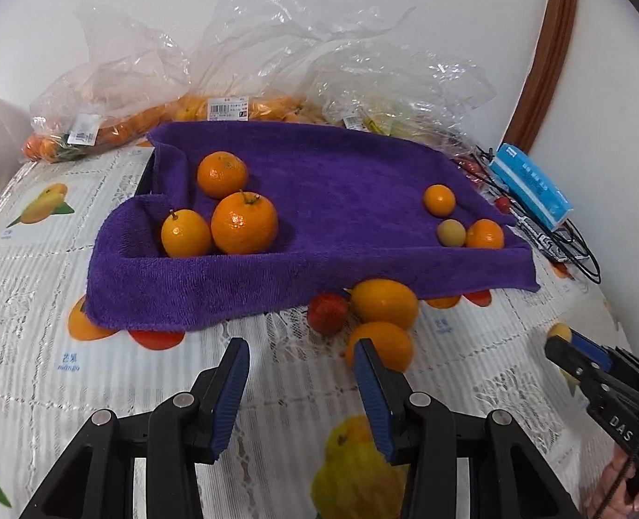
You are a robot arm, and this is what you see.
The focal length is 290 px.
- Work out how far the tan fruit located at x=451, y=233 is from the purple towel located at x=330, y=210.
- 11.0 cm.
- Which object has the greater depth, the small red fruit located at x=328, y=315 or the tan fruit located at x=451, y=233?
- The tan fruit.
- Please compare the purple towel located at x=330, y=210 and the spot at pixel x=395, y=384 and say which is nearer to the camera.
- The spot at pixel x=395, y=384.
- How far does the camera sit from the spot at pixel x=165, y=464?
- 4.6 cm.
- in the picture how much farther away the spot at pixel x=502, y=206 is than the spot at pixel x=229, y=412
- 27.2 cm.
